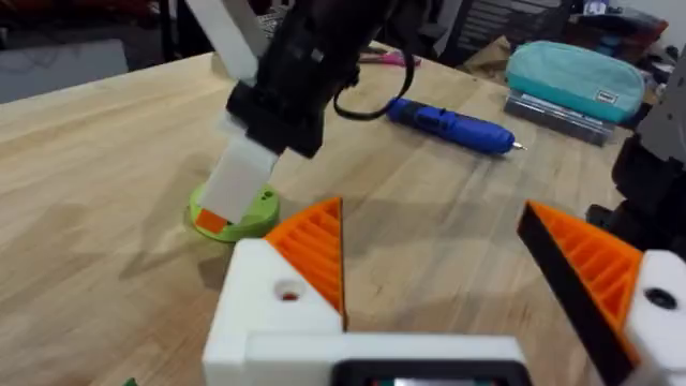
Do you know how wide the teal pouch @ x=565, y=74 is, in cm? about 11.5 cm
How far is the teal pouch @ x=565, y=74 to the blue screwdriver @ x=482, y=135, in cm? about 27.9 cm
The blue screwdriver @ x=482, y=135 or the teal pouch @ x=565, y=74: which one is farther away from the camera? the teal pouch
